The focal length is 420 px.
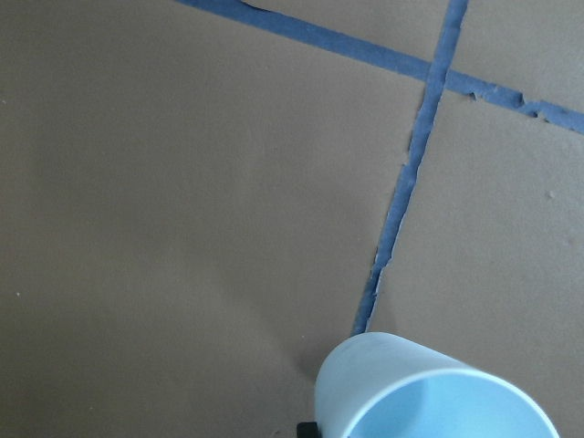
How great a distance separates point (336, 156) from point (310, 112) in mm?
25

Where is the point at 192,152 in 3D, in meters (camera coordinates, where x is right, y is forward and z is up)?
(-0.048, 0.207, 0.034)

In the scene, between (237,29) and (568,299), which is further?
(568,299)

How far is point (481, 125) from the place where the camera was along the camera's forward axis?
8.67 inches

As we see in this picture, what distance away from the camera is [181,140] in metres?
0.21

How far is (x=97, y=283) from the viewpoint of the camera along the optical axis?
0.689 feet

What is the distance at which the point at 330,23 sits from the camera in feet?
0.68

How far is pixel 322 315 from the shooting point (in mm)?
224

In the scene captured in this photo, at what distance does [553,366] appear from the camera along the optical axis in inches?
9.52

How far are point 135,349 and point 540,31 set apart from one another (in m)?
0.26

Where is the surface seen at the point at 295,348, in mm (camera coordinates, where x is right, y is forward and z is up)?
(1, 224, -67)

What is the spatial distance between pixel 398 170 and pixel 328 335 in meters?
0.09

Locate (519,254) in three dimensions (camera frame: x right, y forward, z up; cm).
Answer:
(12.4, 23.1, -1.8)

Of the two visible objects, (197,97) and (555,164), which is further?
(555,164)

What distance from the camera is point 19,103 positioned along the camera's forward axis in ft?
0.64

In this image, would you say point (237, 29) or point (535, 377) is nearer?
point (237, 29)

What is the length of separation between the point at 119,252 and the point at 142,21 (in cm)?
11.0

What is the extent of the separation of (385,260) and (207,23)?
0.15 metres

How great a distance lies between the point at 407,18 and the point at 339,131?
0.07m

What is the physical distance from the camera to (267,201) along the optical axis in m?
0.21

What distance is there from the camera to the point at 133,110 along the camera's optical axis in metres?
0.20
